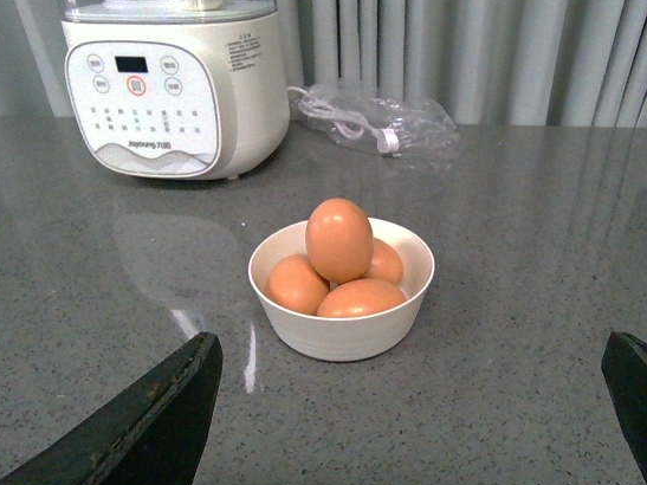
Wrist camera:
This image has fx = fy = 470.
Question: Quick one: is the top egg under 8 centimeters wide? True or false?
Answer: True.

Question: Out of the curtain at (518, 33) and the white bowl, which one is the farther away?
Answer: The curtain.

